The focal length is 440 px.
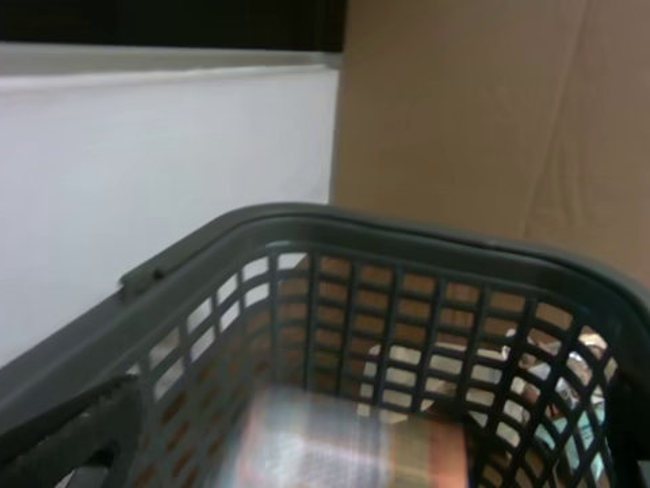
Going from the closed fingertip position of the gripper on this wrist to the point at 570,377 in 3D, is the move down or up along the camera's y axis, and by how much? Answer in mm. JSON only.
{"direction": "down", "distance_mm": 60}

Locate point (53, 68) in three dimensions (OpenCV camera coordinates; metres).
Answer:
(-0.195, -0.126, 0.327)

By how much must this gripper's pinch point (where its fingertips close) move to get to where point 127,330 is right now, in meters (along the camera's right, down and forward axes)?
(-0.108, 0.011, 0.141)

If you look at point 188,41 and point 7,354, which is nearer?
point 7,354

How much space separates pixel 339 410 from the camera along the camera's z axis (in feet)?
1.322

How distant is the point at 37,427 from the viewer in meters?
0.074

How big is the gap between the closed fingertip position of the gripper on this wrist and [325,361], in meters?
0.324

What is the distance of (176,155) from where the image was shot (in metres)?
0.458

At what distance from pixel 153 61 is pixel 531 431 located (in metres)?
0.456

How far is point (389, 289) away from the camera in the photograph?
359 millimetres

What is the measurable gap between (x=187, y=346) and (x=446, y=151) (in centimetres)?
70.6

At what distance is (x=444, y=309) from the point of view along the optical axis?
14.13 inches

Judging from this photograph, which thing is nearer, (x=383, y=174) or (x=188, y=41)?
(x=188, y=41)

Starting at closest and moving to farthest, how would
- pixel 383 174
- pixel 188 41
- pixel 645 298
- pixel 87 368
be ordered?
pixel 87 368 < pixel 645 298 < pixel 188 41 < pixel 383 174

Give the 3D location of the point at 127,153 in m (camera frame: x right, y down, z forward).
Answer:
(-0.173, -0.079, 0.398)

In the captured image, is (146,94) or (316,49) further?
(316,49)

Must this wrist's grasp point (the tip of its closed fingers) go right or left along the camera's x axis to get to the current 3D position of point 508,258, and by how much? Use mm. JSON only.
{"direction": "right", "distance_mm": 133}

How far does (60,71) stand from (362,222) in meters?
0.249

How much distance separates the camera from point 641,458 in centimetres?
7.3

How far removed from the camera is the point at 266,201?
679mm

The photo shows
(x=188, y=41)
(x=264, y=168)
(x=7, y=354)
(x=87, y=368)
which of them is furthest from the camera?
(x=264, y=168)

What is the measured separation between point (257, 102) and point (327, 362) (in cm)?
36.2

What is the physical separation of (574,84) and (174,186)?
0.695 metres

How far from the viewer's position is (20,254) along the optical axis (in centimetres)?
32.3

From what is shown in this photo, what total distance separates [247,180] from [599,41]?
0.633 m

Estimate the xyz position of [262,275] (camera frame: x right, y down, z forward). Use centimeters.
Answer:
(-5.1, 2.6, 36.4)

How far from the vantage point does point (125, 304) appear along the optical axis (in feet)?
0.784
